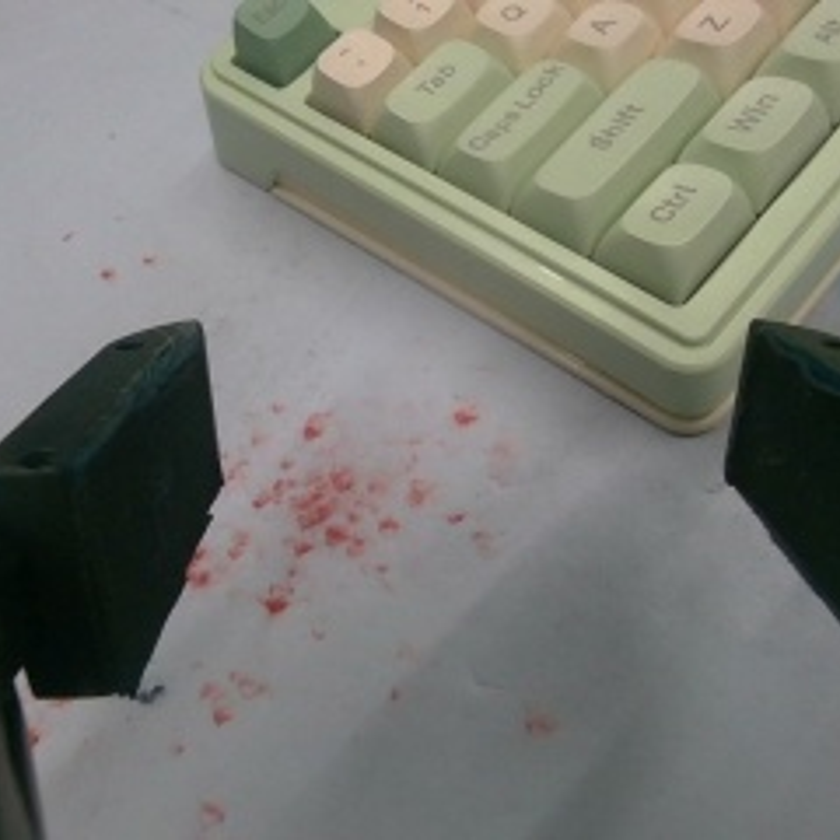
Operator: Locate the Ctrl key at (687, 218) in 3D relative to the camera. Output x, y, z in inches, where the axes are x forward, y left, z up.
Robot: [4.9, -1.6, 1.3]
